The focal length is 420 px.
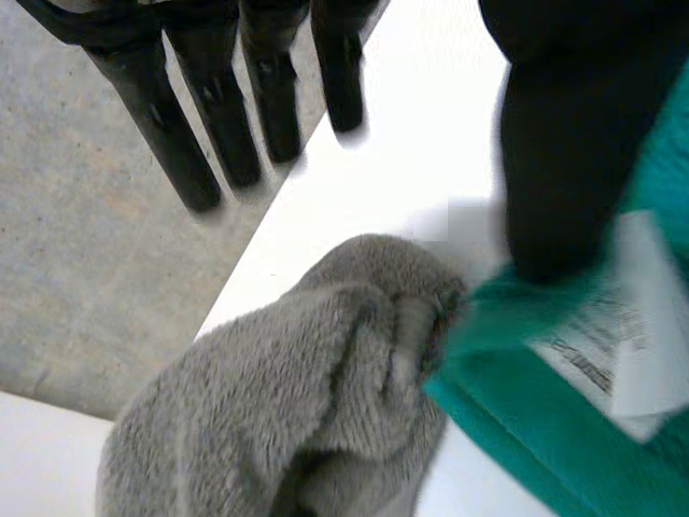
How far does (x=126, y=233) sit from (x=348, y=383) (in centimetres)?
45.2

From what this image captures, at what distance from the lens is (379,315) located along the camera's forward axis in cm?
16.4

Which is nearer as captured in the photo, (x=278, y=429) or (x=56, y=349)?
(x=278, y=429)

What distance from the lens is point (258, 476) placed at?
13.9 centimetres

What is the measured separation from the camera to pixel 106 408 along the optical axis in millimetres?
540

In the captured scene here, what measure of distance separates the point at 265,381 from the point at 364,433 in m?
0.038

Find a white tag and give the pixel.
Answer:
(624, 324)

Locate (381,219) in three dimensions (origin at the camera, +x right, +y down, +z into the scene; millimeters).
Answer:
(25, -30, 294)

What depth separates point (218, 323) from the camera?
51.0cm

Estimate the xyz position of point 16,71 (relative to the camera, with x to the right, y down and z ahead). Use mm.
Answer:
(-340, -197, 433)

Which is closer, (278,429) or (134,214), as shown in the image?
(278,429)

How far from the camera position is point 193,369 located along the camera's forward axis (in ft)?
0.567

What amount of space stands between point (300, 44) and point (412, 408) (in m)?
0.512

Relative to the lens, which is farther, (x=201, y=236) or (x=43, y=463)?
(x=201, y=236)

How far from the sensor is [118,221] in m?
0.500

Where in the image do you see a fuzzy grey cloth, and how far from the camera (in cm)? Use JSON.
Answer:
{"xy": [291, 389], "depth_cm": 14.2}

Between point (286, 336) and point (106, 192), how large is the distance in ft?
1.427

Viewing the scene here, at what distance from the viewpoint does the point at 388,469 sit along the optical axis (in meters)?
0.150

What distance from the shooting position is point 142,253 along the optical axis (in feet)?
1.702
